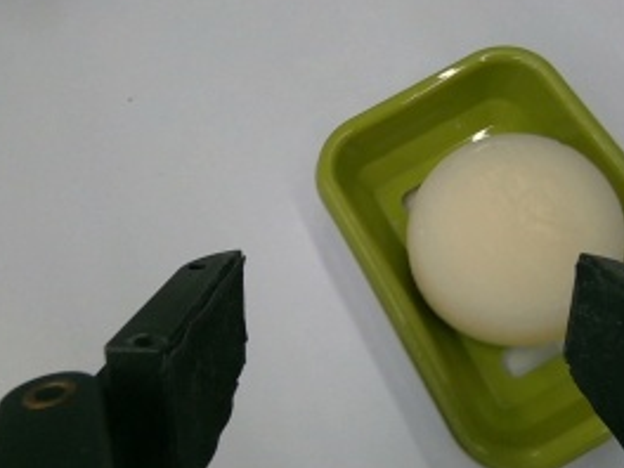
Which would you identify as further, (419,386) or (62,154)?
(62,154)

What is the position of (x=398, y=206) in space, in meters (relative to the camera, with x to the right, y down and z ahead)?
(0.034, -0.011, 0.199)

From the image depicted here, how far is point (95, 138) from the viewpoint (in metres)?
0.25

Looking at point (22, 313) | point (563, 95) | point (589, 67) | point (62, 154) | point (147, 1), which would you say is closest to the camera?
point (563, 95)

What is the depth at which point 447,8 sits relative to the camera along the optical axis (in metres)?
0.23

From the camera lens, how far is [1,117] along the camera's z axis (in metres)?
0.27

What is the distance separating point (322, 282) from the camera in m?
0.20

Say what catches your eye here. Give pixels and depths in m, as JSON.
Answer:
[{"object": "round cream soap bar", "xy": [514, 249], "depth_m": 0.149}, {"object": "green soap dish", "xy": [447, 114], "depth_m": 0.194}]

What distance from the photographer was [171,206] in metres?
0.23

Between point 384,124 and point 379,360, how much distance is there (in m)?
0.09

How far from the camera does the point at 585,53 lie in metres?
0.21

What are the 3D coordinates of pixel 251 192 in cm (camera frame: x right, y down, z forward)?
(-2.5, -1.8, 22.4)

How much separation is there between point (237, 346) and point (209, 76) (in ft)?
0.62

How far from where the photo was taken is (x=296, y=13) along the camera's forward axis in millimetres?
252

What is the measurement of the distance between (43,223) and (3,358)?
2.39 inches

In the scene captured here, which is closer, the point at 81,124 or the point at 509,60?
the point at 509,60

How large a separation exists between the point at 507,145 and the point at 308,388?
0.11 m

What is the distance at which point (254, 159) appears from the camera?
0.23 m
